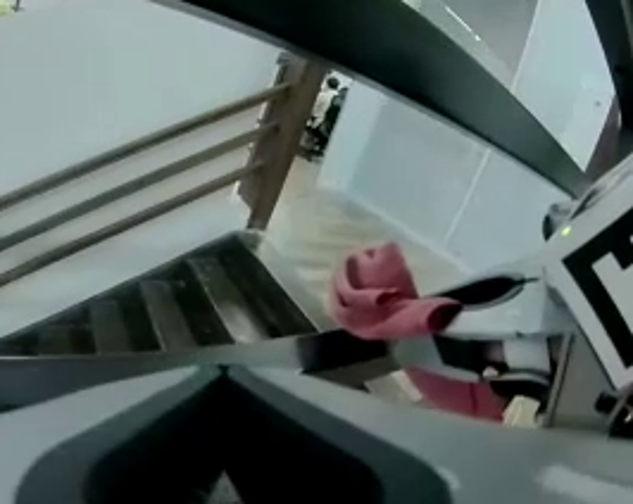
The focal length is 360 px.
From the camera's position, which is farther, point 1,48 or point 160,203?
point 160,203

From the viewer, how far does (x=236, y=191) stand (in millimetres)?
1688

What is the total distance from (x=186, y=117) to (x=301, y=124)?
0.536m

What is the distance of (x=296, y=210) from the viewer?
2435 millimetres

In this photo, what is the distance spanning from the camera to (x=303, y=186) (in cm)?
312.2

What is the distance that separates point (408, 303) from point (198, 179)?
1.477 metres

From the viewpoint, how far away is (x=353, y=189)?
3.564 metres

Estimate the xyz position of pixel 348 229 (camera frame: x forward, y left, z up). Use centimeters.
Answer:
(250.5, -22.2, 15.2)

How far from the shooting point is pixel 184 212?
1555 mm

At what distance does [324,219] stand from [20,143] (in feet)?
6.207

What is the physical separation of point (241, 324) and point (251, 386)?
1.301 metres

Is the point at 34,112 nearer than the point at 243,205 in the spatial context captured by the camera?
Yes

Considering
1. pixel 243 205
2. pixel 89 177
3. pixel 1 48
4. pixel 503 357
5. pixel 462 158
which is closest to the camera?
pixel 503 357

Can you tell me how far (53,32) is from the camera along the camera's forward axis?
2.892 ft

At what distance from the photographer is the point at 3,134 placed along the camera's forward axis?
938 mm

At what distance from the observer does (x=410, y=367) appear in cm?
22.3

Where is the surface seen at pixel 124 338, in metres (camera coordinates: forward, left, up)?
(1.354, 0.777, -0.388)

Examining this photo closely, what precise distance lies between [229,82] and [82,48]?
626 mm

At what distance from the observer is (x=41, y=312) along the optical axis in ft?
4.441

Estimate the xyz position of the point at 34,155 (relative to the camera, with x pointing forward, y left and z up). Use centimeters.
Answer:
(104.7, 105.2, 34.6)

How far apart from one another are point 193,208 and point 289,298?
0.620m

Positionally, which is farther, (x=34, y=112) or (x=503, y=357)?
(x=34, y=112)

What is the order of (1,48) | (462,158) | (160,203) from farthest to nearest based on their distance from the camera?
(462,158) > (160,203) > (1,48)
